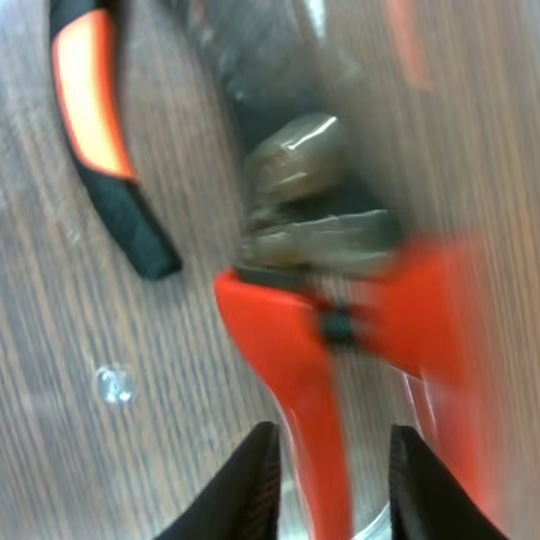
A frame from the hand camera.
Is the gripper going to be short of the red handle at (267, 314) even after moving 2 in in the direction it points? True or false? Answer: False.
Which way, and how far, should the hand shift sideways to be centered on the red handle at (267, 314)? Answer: 1.7 cm left.
